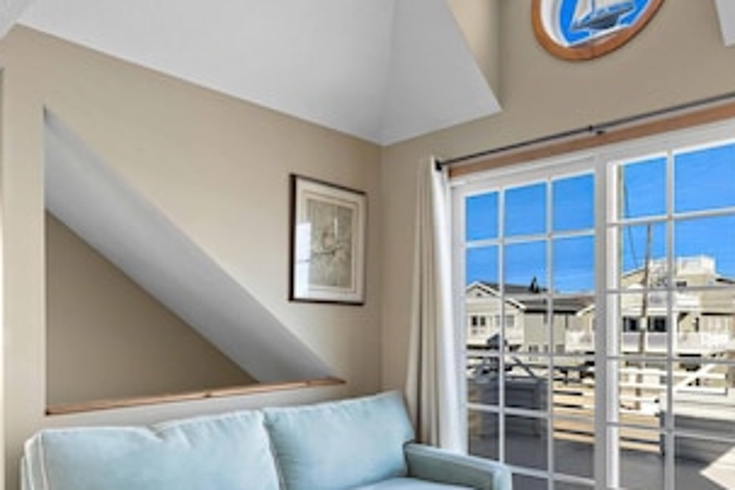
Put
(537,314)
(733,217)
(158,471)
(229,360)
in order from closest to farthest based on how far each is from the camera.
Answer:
(158,471), (733,217), (537,314), (229,360)

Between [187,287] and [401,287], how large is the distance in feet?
4.05

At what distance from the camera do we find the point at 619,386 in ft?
9.21

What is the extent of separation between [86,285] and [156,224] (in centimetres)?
98

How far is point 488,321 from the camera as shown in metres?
3.28

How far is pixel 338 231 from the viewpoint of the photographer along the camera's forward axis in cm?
337

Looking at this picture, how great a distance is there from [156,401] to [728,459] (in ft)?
8.01

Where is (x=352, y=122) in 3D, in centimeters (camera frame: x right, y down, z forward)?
(-11, -65, 348)

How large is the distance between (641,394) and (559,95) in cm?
145

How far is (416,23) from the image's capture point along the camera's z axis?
10.3 feet

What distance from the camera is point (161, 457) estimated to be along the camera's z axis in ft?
6.55

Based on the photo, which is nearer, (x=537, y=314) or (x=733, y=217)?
(x=733, y=217)

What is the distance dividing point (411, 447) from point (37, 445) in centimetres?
179

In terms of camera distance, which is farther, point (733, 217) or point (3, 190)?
point (733, 217)

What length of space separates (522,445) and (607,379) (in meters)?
0.60

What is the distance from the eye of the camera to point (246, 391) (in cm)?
280

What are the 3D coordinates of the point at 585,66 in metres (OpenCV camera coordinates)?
(0.98, -0.78, 2.98)

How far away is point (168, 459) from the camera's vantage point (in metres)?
2.01

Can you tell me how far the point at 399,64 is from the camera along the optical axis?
11.0ft

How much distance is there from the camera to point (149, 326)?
3.59 meters

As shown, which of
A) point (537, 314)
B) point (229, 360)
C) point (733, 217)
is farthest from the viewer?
point (229, 360)

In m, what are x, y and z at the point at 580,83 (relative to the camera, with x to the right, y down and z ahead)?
(0.96, -0.71, 2.98)
